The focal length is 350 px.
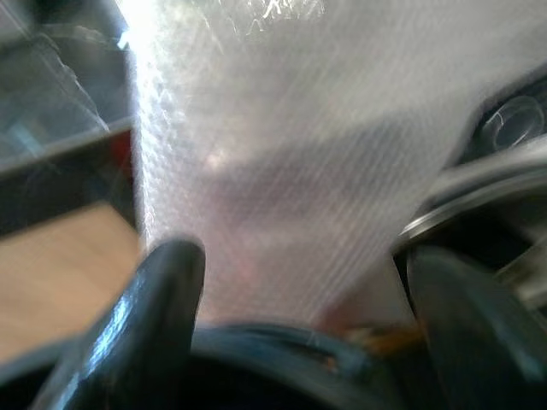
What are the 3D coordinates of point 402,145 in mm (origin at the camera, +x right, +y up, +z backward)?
(69, 32, -192)

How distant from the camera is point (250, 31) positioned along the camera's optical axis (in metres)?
0.139

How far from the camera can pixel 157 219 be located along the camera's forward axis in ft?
0.628

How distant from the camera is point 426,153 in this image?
0.672 feet

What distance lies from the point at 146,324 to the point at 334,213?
14.6 cm

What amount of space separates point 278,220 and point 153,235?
7.3cm

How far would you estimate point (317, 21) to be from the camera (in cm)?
14.7

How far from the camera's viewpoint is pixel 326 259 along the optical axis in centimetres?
21.4

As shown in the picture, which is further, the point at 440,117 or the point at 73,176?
the point at 73,176

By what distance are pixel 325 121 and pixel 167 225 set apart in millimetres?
101

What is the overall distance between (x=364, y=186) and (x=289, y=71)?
0.079m

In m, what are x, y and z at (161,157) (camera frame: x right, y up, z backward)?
(-0.055, 0.022, -0.167)

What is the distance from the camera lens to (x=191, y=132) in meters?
0.158

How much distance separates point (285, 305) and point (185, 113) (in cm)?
12.9

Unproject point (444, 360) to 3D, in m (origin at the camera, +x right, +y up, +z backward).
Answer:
(0.041, -0.039, -0.085)

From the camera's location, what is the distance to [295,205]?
18.7cm

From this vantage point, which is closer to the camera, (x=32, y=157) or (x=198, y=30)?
(x=198, y=30)

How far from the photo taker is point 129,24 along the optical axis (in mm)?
137

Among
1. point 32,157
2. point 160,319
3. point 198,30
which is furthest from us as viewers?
point 32,157

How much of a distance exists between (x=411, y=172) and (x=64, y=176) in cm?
29.6

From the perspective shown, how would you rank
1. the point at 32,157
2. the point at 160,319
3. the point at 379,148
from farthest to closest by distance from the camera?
the point at 32,157, the point at 379,148, the point at 160,319

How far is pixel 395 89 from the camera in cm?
17.2
